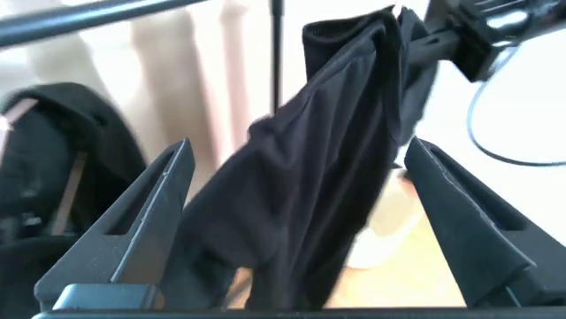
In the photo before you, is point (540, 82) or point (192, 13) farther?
point (540, 82)

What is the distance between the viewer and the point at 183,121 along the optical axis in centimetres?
75.5

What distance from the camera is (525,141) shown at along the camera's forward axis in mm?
1117

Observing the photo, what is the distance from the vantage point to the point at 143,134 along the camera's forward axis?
27.68 inches

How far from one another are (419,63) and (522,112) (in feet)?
3.695

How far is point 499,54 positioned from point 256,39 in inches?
24.33

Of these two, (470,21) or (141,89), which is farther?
(141,89)

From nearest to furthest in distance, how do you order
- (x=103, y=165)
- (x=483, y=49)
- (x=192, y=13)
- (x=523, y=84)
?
(x=483, y=49) < (x=103, y=165) < (x=192, y=13) < (x=523, y=84)

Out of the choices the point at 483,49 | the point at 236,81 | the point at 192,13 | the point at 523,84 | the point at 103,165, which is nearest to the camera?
the point at 483,49

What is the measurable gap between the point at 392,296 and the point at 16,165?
1.355 meters

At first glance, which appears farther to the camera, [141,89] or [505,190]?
[505,190]

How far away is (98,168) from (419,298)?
1350 millimetres

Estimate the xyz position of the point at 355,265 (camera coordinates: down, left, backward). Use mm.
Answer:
(474, -337, -1272)

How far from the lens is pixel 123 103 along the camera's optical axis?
617 mm

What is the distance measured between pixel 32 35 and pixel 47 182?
0.172 metres

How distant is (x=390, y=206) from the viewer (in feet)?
4.230

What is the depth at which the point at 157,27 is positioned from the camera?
0.573 m

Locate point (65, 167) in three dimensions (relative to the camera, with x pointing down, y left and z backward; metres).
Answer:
(0.011, 0.286, -0.378)

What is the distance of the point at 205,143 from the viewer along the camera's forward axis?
857mm

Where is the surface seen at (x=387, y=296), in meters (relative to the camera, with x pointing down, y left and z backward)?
(0.602, -0.471, -1.245)

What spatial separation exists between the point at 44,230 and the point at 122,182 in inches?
3.98

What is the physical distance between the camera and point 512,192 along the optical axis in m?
1.263

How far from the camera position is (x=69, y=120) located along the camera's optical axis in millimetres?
377
